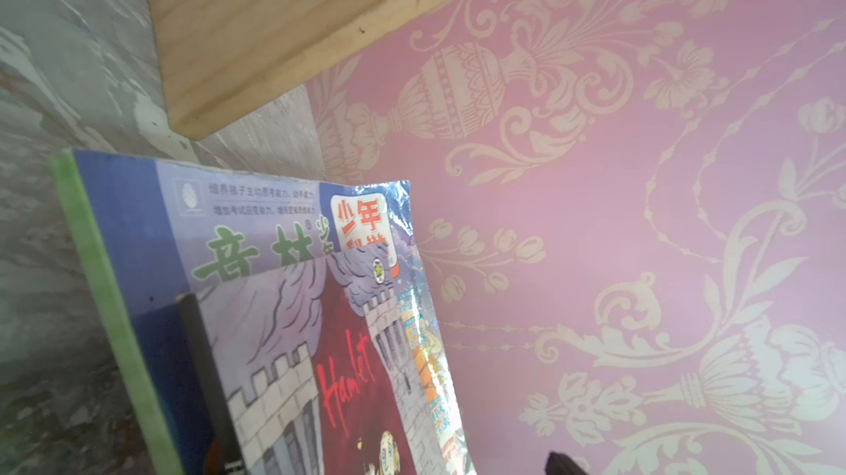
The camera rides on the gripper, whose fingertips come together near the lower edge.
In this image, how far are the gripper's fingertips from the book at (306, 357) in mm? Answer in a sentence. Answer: The book at (306, 357) lies roughly 41 mm from the fingertips.
